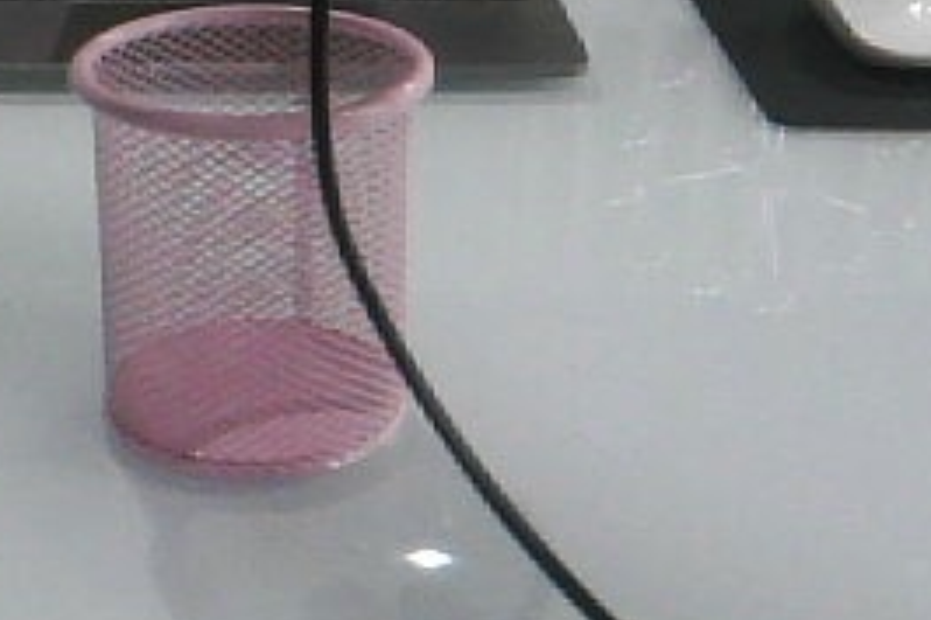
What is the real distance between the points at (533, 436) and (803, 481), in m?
0.069
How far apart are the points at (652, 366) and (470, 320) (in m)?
0.058
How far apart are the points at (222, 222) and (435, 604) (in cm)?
10.0
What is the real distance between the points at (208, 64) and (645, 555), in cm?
17.2
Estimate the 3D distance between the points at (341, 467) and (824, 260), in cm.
20.7
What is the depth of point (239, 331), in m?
0.411
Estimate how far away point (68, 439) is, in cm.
45.8
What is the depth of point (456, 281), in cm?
54.4
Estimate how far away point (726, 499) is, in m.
0.429
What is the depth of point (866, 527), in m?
0.417
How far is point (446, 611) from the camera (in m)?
0.389
